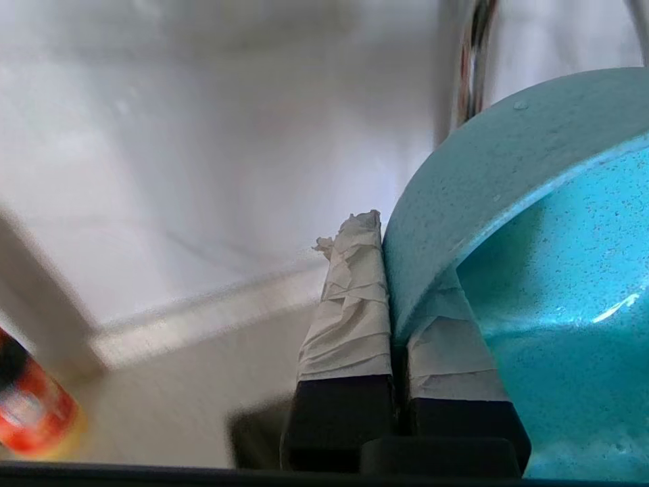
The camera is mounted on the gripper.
camera depth of the spot at <82, 431>: 395 mm
camera depth of the spot at <156, 88>: 324 mm
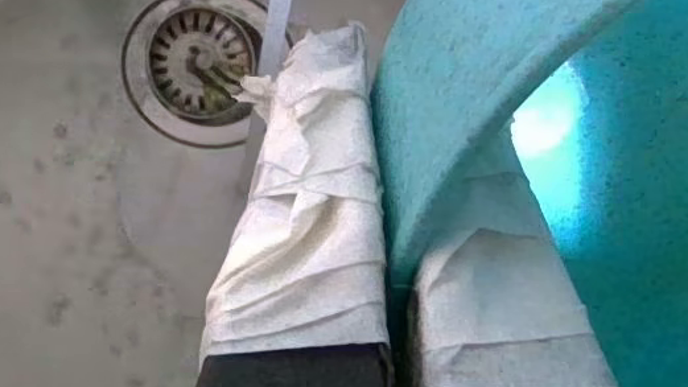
camera depth of the drain strainer seen at <194, 62>: 576 mm
camera depth of the spot at <98, 83>: 554 mm
